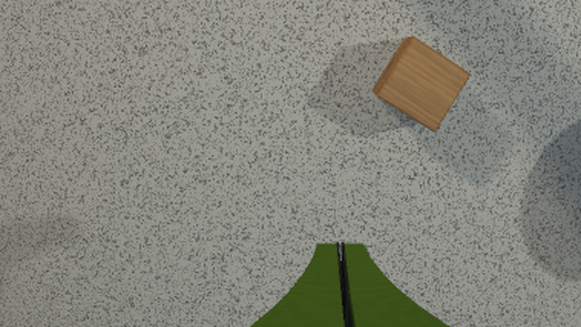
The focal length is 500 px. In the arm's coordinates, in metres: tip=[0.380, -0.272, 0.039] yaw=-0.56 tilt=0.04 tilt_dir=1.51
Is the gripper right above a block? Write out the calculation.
Block: pixel (420, 83)
Going straight down, the gripper lands at: (335, 167)
Gap right in the image ≈ 0.042 m
Gap up in the image ≈ 0.052 m
Image right, in the arm's axes = (cos(yaw), sin(yaw)) = (cos(-0.56), sin(-0.56)) = (0.847, -0.531)
Image up, in the arm's axes = (-sin(yaw), cos(yaw)) = (0.531, 0.847)
Move = gap right * image right + gap up * image up = 0.042 * (0.847, -0.531) + 0.052 * (0.531, 0.847) = (0.063, 0.022) m
Goal = tip + move = (0.380, -0.272) + (0.063, 0.022) = (0.443, -0.250) m
Length of the move = sqrt(0.063^2 + 0.022^2) = 0.067 m
Lined up (within 0.02 m)? 0.067 >= 0.02, so no
